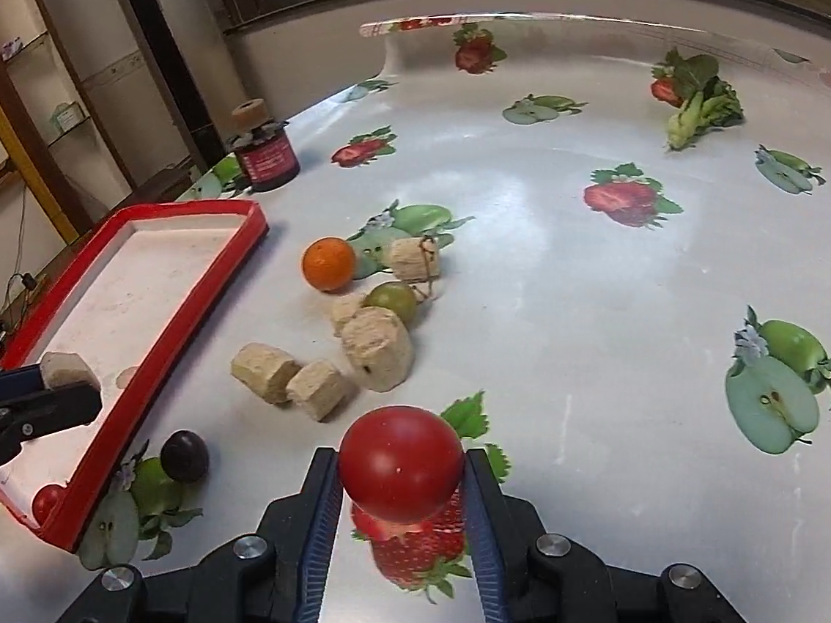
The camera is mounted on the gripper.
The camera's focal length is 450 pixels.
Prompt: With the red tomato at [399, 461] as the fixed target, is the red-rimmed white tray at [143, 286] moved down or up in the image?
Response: down

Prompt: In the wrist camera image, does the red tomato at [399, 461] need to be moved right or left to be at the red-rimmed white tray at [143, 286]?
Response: left

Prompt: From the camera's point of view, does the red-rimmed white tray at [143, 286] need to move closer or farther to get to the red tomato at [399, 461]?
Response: closer

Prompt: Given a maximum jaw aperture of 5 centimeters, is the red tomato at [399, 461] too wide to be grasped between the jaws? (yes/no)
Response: no

